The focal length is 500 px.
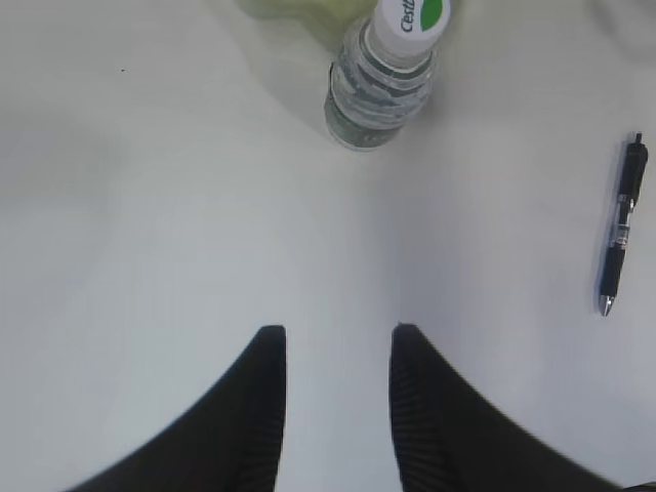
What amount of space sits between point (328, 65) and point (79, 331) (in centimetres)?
27.8

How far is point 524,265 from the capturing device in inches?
15.79

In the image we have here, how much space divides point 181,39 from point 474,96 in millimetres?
234

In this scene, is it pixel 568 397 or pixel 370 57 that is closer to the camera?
pixel 370 57

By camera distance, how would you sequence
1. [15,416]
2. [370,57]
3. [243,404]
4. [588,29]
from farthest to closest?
[588,29] > [15,416] > [370,57] > [243,404]

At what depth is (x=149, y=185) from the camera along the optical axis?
0.387 m

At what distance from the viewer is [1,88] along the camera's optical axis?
38.4 cm

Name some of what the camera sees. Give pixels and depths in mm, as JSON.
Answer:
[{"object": "bottle", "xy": [385, 82], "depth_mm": 263}]

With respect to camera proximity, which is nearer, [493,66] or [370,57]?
[370,57]

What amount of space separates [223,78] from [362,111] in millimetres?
146

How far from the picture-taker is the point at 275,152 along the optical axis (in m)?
0.393

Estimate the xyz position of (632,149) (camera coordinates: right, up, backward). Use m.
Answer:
(0.243, 0.064, -0.406)

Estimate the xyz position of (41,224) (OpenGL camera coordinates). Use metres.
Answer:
(-0.215, 0.003, -0.381)

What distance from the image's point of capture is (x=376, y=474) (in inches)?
15.20

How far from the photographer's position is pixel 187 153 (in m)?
0.389

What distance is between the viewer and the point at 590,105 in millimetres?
410

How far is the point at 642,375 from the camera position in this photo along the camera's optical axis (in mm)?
402

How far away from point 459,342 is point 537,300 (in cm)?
7.1
